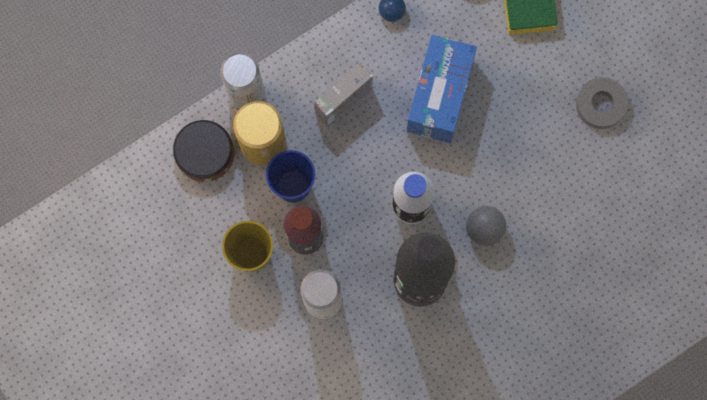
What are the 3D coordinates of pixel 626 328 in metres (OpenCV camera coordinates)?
(0.383, 0.181, 2.083)

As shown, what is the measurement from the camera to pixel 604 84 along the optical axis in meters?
2.127

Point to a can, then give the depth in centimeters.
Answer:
[321, 294], 196.0 centimeters

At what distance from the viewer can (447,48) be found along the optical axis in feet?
6.833

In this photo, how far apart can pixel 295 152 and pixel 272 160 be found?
0.111 feet

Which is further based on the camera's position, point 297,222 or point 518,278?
point 518,278

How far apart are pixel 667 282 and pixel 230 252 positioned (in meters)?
0.615

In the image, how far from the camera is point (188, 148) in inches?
82.61

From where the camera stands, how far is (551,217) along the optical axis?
2112mm

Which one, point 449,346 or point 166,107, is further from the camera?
point 166,107

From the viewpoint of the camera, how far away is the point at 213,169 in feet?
6.865

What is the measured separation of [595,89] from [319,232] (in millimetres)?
456

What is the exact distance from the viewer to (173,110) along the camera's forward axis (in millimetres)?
3063

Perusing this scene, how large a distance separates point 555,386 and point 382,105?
46.9 cm

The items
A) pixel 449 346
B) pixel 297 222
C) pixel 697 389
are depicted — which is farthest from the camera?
pixel 697 389

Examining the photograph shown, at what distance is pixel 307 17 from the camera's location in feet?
10.162

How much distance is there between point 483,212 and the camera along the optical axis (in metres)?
2.061

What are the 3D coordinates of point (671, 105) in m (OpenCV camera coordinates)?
(0.458, -0.136, 2.140)
